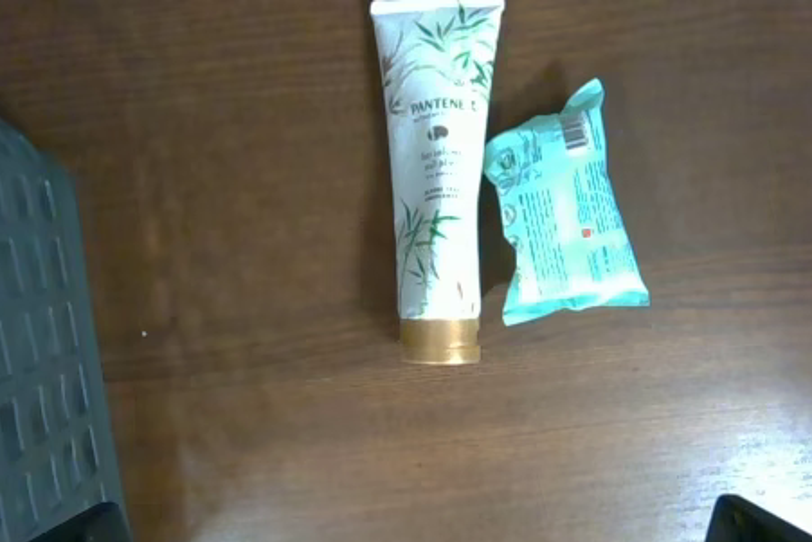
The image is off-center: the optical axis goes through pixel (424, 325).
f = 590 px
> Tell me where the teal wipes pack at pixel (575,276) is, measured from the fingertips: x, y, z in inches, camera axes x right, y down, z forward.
(3.5, -2.4, 9.5)
